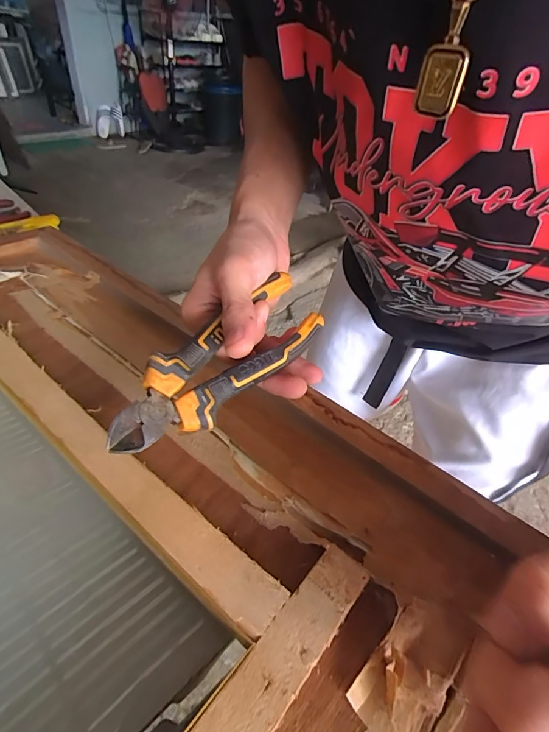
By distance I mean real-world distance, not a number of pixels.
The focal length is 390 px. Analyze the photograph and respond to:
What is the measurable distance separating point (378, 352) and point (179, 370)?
1.119 ft

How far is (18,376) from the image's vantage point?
0.245m

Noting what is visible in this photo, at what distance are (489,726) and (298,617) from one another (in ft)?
0.232

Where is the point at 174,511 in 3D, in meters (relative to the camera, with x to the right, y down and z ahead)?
(-0.049, 0.071, 0.190)

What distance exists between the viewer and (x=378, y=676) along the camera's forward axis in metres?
0.155

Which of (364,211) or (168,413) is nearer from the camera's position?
(168,413)

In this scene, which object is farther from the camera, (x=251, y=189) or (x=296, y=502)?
(x=251, y=189)

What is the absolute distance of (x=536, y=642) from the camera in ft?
0.395

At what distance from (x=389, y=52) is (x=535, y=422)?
0.365 meters

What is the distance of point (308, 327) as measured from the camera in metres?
0.256

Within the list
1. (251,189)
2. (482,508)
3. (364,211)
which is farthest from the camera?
(251,189)

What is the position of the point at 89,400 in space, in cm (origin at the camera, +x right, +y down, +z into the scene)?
(-11.6, 2.2, 24.6)

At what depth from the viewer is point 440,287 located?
251 mm

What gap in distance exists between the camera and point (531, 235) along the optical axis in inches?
7.20

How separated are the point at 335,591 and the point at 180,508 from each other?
0.265ft

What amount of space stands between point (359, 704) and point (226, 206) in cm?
269.2

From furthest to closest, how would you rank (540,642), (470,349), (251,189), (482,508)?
(470,349) > (251,189) > (482,508) > (540,642)

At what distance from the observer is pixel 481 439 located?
1.382 feet

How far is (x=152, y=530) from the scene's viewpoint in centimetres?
18.2

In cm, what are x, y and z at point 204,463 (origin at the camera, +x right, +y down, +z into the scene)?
(-4.0, 5.5, 22.3)

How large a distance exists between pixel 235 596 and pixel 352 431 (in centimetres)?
11.4

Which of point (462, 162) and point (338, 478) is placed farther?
point (338, 478)

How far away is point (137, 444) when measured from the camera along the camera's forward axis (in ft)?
0.646
